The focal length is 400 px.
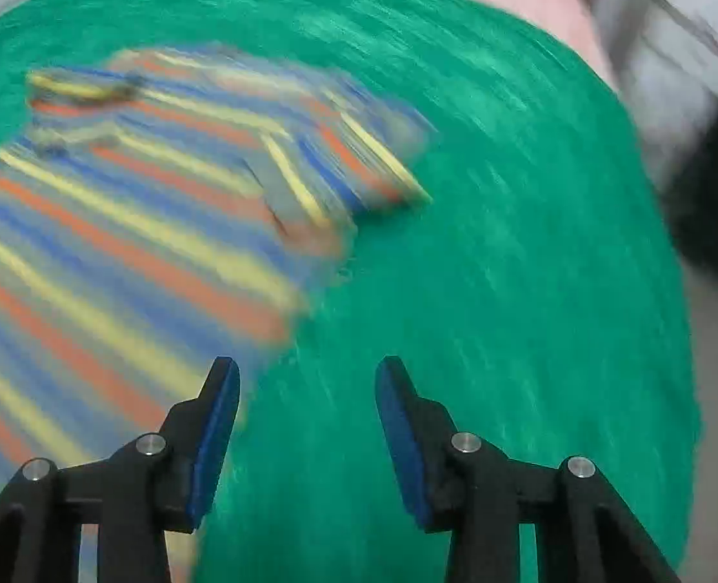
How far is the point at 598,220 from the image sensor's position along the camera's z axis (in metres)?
0.35

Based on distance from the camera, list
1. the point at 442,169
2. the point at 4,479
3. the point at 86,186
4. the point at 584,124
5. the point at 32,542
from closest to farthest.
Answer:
the point at 32,542, the point at 4,479, the point at 86,186, the point at 442,169, the point at 584,124

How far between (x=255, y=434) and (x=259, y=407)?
0.02 m

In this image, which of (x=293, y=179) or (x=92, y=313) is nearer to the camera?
(x=92, y=313)

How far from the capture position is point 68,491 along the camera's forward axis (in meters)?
0.06

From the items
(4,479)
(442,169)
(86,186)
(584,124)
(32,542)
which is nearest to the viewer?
(32,542)

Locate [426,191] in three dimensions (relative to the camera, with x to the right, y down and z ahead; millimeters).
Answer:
(59, -84, 325)

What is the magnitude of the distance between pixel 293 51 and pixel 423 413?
0.49m

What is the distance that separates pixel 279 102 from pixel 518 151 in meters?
0.26

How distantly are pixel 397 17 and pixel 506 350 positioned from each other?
60.7 cm

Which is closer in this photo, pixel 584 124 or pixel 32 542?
pixel 32 542

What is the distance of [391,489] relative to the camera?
7.78 inches

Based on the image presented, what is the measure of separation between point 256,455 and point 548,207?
0.32 m

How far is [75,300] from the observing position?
8.37 inches

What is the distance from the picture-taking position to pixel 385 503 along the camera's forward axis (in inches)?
7.61

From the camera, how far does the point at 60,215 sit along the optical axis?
9.60 inches

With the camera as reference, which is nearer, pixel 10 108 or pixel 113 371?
pixel 113 371

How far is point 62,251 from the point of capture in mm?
229

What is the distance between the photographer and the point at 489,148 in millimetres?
373

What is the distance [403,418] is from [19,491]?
8.8 cm

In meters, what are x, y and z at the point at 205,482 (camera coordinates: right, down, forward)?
(-0.031, 0.041, 0.072)

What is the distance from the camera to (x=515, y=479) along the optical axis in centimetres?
7.5

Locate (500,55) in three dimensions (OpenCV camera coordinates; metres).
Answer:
(0.252, -0.385, 0.546)
